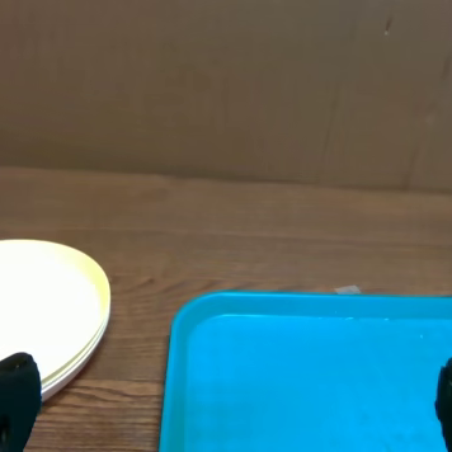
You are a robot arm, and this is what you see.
The gap between the jaw tips and the tray @ (304,370) is about 9.3 inches.
